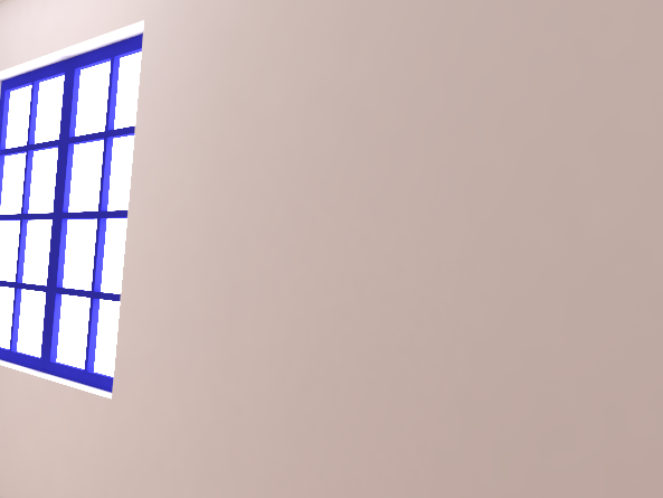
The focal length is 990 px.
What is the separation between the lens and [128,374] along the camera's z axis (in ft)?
11.8

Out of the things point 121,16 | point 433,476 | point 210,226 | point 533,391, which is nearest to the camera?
point 533,391

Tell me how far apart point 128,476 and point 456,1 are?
2.04 meters

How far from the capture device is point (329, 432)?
268 cm

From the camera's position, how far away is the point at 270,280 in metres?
2.96

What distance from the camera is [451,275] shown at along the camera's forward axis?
2400mm

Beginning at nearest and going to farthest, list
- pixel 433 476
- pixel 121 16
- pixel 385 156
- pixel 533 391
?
pixel 533 391 < pixel 433 476 < pixel 385 156 < pixel 121 16

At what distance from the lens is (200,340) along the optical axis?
3.23 metres

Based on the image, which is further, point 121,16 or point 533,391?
point 121,16

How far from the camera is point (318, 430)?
272 centimetres

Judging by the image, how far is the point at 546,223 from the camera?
2.20 m

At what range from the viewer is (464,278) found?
2.37m

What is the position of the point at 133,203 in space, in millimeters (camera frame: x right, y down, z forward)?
(-739, -172, 3672)

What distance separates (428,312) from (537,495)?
20.5 inches

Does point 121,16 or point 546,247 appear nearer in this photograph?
point 546,247

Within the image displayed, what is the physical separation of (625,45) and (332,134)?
3.02ft

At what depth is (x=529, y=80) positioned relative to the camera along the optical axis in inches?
89.9

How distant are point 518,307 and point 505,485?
0.39 metres

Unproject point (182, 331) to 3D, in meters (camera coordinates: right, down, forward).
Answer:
(-0.50, 0.28, 3.32)

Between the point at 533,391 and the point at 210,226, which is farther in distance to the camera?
the point at 210,226

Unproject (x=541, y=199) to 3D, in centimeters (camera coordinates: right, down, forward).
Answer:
(46, -11, 222)

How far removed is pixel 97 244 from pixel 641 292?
2.62 m

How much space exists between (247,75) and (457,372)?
1.29 meters
